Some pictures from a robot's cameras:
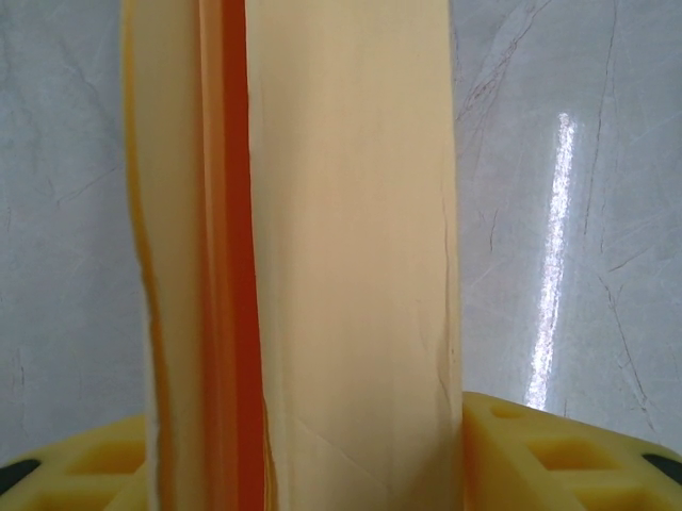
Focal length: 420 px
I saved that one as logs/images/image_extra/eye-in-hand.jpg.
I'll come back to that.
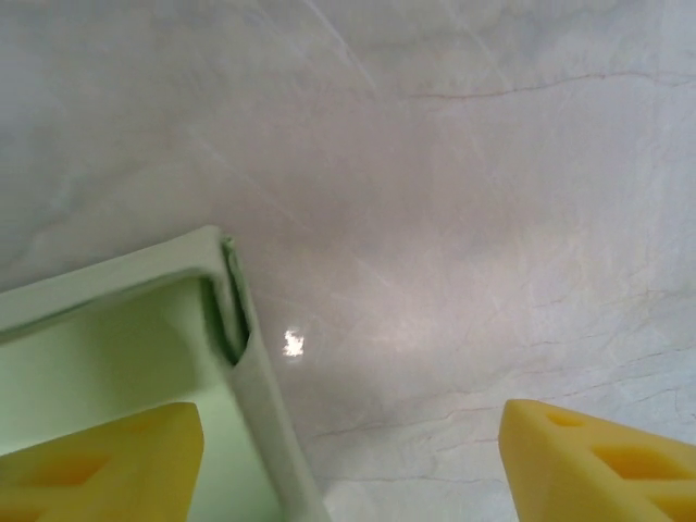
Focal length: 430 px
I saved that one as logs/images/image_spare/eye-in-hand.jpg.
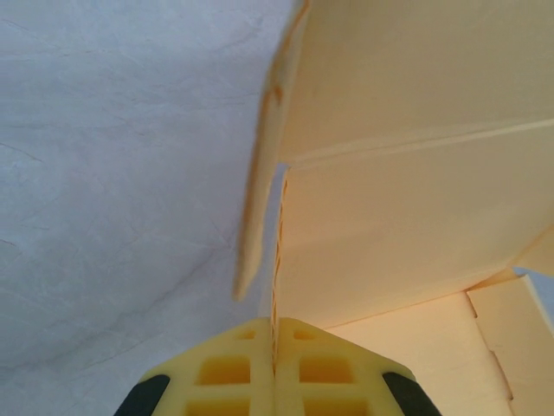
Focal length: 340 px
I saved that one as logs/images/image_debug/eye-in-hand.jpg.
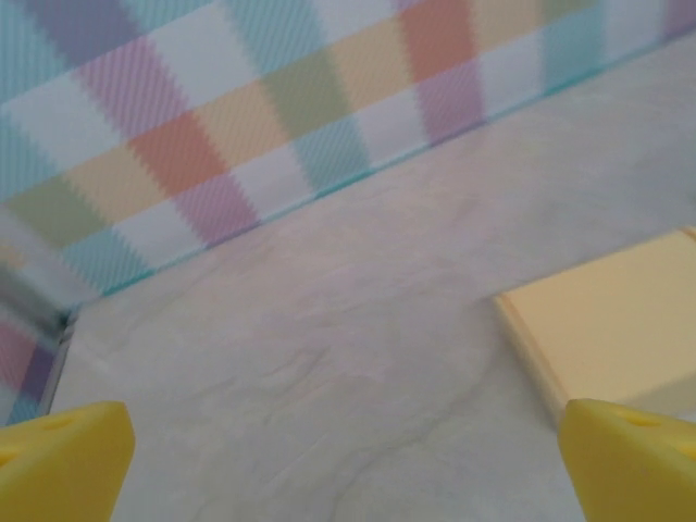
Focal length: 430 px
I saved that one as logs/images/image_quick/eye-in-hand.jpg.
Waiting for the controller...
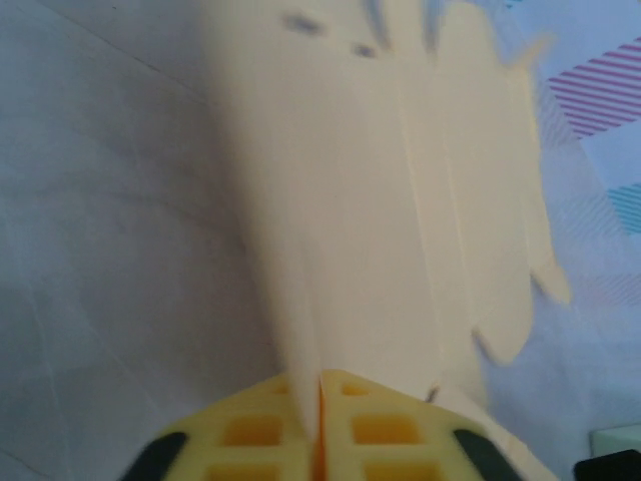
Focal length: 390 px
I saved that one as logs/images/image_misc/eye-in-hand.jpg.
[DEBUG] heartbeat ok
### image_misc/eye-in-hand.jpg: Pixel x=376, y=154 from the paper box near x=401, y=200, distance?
~2.7 cm.

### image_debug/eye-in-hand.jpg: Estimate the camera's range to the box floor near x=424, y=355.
~19.3 cm.

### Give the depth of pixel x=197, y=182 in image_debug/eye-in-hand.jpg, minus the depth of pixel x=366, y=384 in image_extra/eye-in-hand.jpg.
15.3 cm.

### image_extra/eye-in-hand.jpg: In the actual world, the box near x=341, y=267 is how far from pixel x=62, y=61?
~20.1 cm.

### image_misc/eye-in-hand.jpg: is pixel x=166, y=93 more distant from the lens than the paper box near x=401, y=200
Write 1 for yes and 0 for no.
0

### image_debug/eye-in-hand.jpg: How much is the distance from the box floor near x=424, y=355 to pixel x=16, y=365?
~21.6 cm.

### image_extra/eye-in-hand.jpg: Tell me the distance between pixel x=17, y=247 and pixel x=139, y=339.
~7.2 cm.

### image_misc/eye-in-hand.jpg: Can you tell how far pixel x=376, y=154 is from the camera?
~19.5 cm.

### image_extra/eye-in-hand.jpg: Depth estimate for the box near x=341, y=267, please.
~6.6 cm.

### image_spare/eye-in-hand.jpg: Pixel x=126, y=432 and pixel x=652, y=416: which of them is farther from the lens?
Pixel x=652, y=416.

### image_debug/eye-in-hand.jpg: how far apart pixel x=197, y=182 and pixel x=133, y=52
~12.1 cm.

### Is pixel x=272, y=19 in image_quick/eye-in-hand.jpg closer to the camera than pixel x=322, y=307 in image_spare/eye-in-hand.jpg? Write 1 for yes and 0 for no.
0

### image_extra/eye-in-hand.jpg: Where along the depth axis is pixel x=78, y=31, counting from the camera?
~19.1 cm.

